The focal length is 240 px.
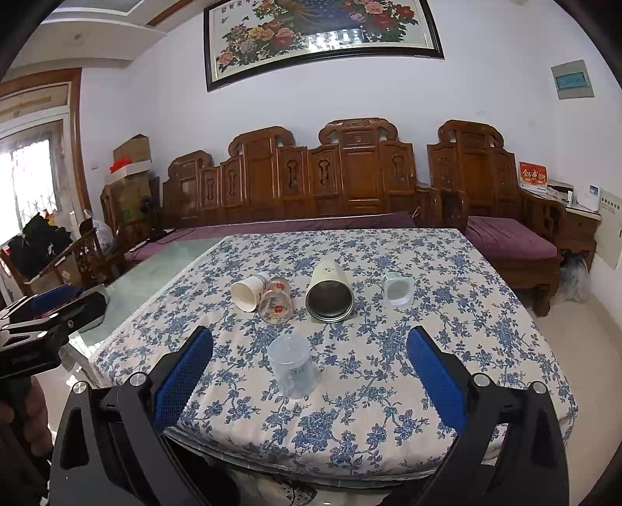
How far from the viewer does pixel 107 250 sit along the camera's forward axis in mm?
1442

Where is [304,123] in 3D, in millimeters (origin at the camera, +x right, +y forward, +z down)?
(-33, 1460, -955)

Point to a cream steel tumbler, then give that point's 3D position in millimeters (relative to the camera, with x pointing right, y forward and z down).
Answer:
(329, 297), at (39, 458, 67)

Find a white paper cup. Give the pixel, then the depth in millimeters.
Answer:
(246, 295), 504 millimeters

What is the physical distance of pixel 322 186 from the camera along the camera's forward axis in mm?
1525

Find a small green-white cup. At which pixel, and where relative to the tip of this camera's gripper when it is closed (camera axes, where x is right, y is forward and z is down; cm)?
(397, 289), offset (17.4, 32.2, 1.7)

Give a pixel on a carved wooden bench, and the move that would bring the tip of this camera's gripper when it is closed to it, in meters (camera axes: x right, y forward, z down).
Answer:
[350, 187], offset (0.262, 1.350, -0.519)

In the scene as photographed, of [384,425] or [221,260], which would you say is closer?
[384,425]

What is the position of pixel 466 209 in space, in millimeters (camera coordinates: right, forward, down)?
(659, 835, -222)

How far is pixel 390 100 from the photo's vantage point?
4.105 feet

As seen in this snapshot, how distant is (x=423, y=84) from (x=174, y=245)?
5.959 feet

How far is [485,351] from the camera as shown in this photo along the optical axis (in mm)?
305

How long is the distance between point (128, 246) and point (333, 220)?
5.367 ft

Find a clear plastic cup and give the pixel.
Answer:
[292,370]

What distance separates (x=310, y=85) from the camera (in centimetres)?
132.5

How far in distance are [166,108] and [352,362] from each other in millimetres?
2454

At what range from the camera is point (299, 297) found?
0.54 meters

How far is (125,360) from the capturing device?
0.37 meters

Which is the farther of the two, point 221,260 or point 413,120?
point 413,120

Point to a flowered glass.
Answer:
[275,303]

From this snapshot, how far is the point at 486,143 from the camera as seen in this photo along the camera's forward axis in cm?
113.4

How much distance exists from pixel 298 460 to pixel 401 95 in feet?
5.85
